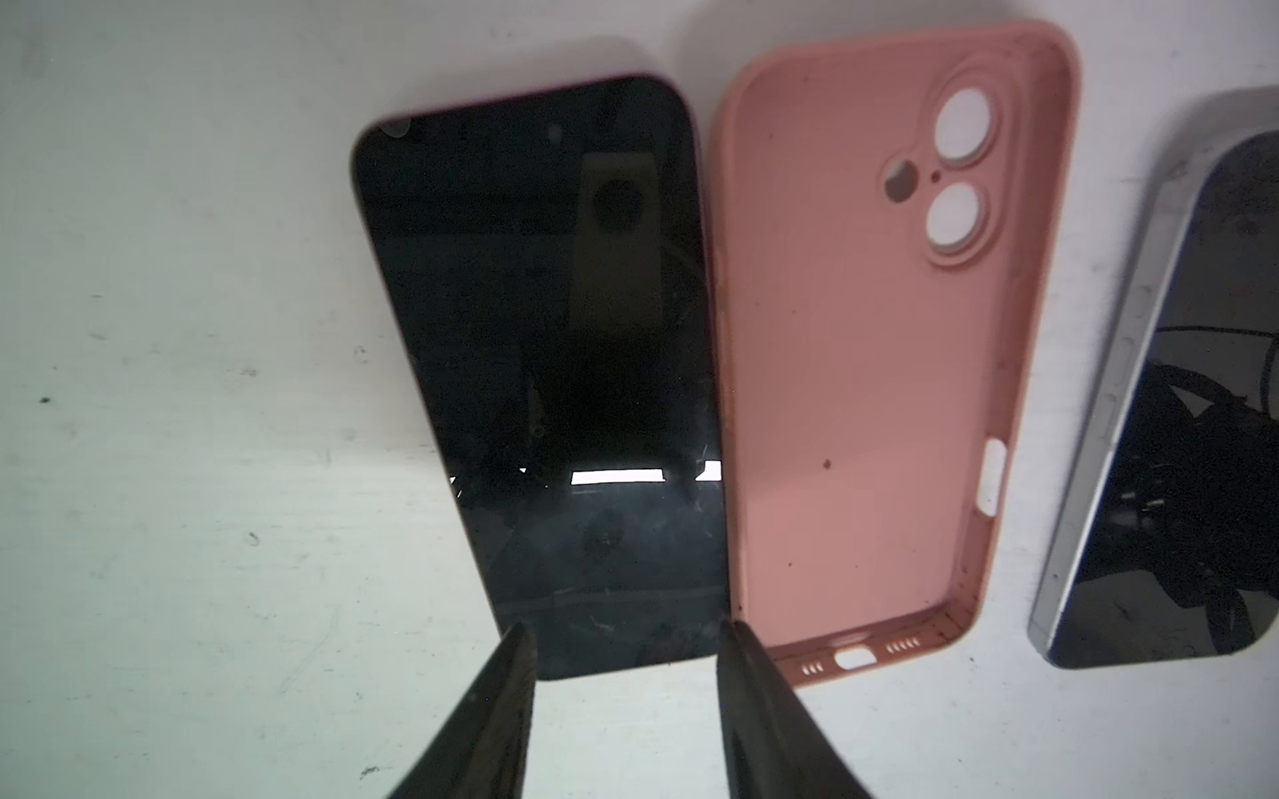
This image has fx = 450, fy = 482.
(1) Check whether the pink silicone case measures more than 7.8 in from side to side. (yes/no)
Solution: No.
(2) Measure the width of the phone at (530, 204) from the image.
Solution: 2.8 in.
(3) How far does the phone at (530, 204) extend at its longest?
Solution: 5.8 in.
